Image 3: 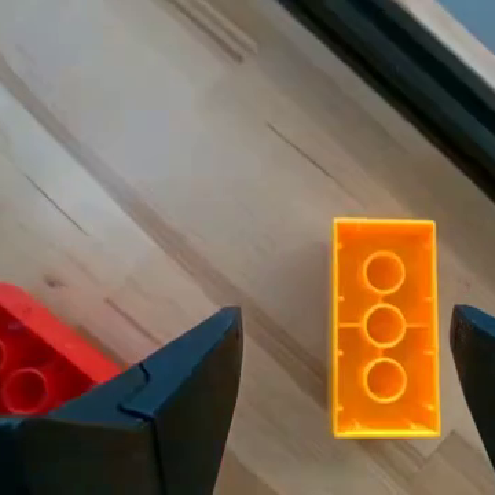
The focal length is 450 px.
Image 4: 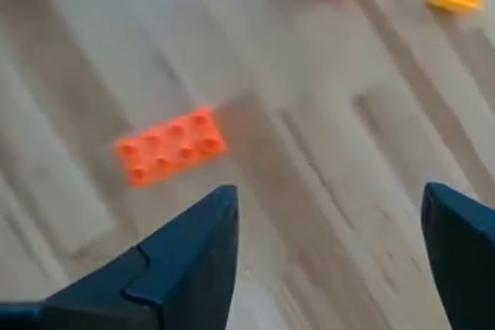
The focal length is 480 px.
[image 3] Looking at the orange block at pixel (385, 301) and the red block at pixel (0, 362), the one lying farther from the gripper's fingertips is the red block.
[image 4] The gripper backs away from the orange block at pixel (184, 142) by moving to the right.
